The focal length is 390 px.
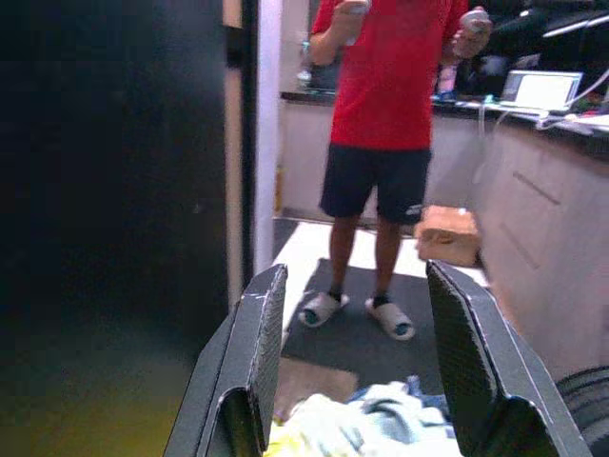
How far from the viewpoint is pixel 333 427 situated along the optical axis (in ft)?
1.402

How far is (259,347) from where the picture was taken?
0.256 feet

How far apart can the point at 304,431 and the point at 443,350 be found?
1.292 ft

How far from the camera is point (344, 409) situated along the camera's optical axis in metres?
0.444

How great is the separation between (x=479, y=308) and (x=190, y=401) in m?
0.060

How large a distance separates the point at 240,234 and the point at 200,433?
0.952m

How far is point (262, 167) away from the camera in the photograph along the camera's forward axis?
1048mm

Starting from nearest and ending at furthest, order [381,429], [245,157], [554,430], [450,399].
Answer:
[554,430] → [450,399] → [381,429] → [245,157]

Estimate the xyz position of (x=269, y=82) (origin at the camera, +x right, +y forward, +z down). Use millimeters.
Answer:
(-101, 1034, -400)

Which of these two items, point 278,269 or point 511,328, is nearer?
point 511,328

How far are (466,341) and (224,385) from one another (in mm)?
49

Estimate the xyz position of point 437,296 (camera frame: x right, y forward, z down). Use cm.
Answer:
(3.4, 10.0, 1.7)

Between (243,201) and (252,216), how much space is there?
6.9cm

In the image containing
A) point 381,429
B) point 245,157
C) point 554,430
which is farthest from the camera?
point 245,157

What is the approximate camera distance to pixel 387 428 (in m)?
0.400

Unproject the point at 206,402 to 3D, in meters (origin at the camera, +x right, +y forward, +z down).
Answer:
(-0.017, 0.067, 0.030)

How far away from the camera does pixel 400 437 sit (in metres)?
0.389

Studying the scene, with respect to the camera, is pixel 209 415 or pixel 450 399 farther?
pixel 450 399

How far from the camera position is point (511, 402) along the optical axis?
0.217 ft

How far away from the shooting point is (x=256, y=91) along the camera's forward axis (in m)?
0.948

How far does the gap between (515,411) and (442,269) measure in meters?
0.041

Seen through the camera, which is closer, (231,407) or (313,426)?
(231,407)

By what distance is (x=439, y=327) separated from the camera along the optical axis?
97mm
